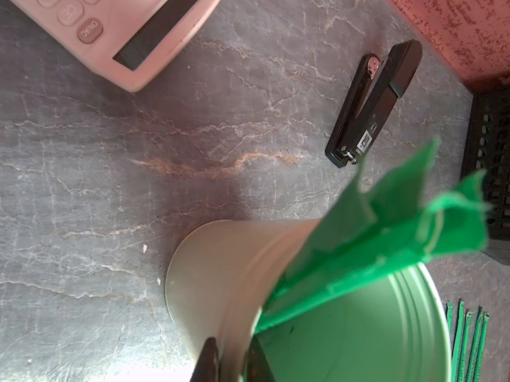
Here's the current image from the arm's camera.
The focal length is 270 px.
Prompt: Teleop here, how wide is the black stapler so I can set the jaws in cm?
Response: about 5.7 cm

